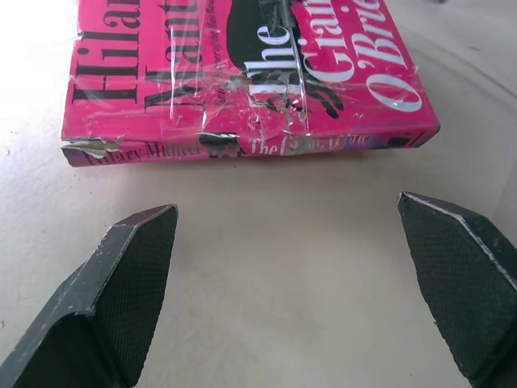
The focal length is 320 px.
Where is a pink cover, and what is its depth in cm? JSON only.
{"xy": [176, 80], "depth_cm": 15.7}
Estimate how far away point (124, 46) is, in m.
0.162
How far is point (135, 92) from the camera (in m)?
0.152
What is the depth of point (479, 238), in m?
0.066
